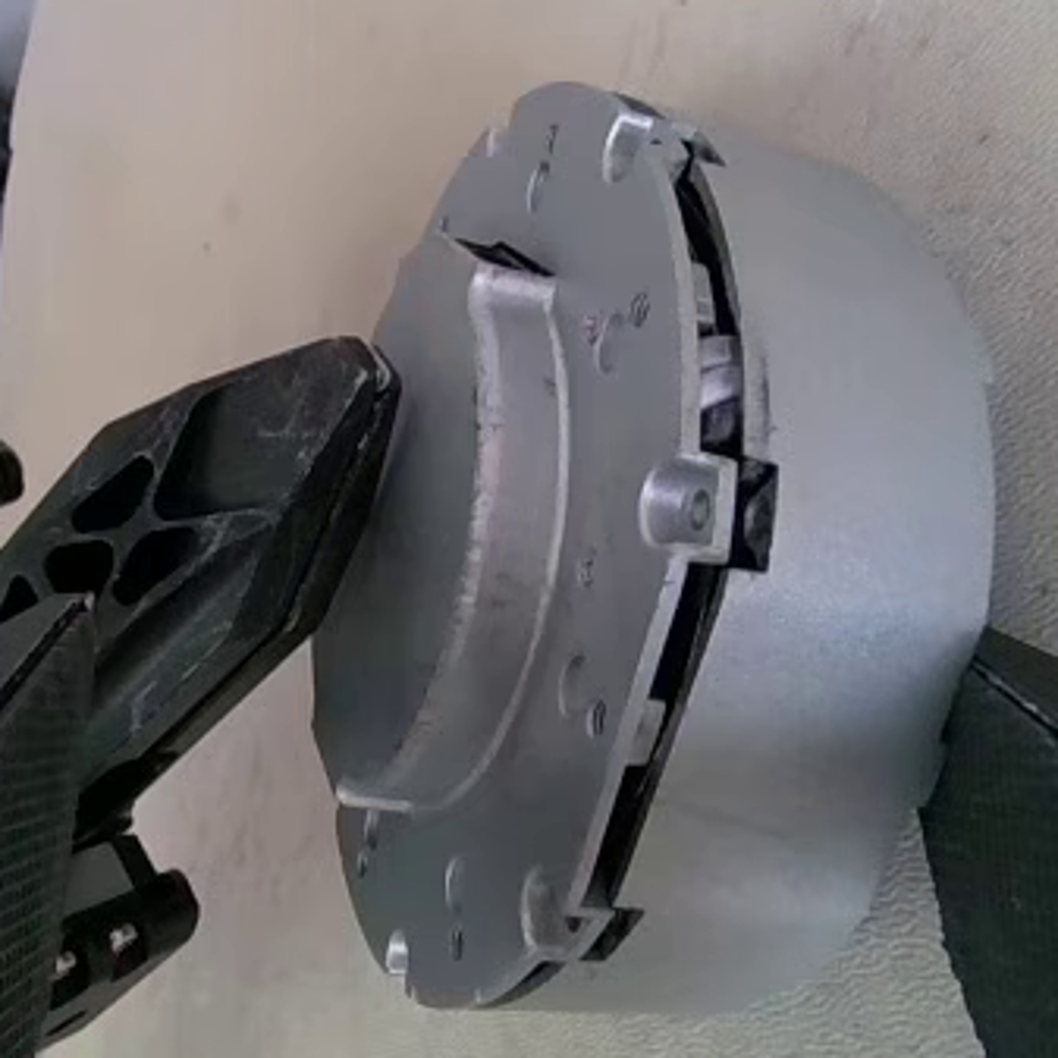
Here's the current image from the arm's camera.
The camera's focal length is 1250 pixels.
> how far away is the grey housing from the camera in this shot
85 millimeters.
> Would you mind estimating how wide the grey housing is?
54 millimeters.
